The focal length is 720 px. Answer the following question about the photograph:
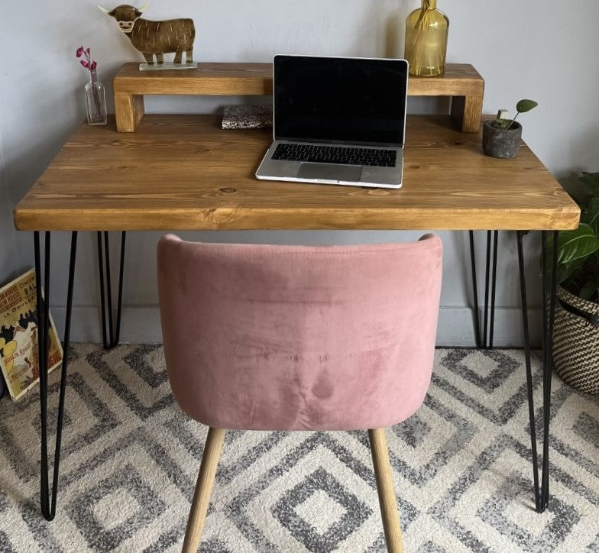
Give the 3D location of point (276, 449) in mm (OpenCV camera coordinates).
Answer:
(-57, 425, 1778)

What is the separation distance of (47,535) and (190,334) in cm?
71

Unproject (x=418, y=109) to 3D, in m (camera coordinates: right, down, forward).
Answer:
(0.31, -0.44, 1.90)

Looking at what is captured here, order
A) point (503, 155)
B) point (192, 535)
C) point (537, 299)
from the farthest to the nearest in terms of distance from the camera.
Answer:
point (537, 299) → point (503, 155) → point (192, 535)

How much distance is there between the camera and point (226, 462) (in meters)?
1.74

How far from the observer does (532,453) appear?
5.39 feet

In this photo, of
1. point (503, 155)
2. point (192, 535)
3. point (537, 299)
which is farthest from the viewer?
point (537, 299)

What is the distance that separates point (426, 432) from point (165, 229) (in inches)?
35.0

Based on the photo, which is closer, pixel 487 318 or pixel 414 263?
pixel 414 263

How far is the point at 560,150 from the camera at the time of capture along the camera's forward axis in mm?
1948

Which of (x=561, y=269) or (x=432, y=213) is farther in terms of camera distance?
(x=561, y=269)

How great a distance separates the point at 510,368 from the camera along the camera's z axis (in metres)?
2.10

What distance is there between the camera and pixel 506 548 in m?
1.52

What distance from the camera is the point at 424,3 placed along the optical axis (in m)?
1.67

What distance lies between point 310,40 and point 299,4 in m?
0.09

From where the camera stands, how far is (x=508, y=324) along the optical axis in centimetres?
218

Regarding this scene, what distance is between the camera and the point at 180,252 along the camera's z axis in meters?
1.04

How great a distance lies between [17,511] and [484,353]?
1.33 metres

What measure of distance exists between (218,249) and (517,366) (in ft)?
4.43

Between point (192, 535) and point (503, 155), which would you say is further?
point (503, 155)

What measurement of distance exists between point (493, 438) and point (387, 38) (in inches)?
40.8

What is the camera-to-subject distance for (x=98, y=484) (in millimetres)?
1665

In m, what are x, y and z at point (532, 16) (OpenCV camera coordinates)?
(0.57, -0.64, 1.79)
